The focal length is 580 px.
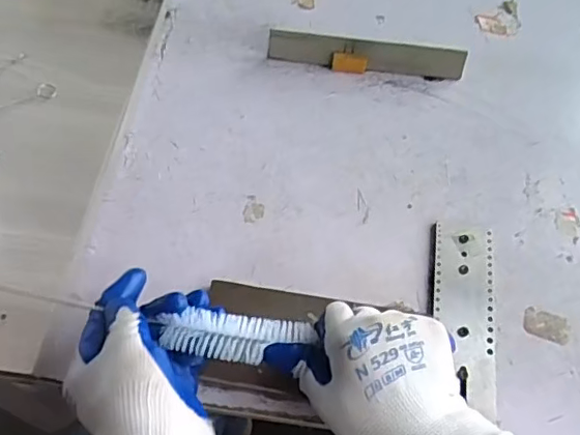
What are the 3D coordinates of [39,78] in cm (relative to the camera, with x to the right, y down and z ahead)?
(-23.8, -13.3, 56.0)

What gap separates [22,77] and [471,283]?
17.78 inches

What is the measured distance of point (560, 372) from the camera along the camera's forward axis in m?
0.454

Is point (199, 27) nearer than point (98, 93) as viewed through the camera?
No

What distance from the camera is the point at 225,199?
526 mm

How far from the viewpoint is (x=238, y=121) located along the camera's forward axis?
1.873 feet

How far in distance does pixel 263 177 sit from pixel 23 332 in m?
0.235

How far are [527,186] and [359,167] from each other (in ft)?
0.521

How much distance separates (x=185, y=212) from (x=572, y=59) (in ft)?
1.479

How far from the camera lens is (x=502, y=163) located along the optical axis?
55.6 centimetres

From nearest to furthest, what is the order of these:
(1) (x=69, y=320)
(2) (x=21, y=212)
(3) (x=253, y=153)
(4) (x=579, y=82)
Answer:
(1) (x=69, y=320) → (2) (x=21, y=212) → (3) (x=253, y=153) → (4) (x=579, y=82)

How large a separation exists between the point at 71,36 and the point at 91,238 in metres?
0.225

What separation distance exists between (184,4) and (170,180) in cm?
23.4

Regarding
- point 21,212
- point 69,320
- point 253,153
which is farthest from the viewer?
point 253,153

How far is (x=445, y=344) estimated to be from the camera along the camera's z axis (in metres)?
0.394

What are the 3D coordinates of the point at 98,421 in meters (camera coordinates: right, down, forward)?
(-0.111, 0.118, 0.340)

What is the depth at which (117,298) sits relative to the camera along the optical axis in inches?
16.85

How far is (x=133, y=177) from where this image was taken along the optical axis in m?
0.531

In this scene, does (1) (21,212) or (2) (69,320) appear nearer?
(2) (69,320)

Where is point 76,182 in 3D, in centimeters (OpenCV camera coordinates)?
(-18.7, -3.0, 51.3)

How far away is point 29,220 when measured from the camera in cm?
48.4

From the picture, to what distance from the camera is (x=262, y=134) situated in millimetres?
564

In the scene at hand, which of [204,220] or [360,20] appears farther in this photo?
[360,20]
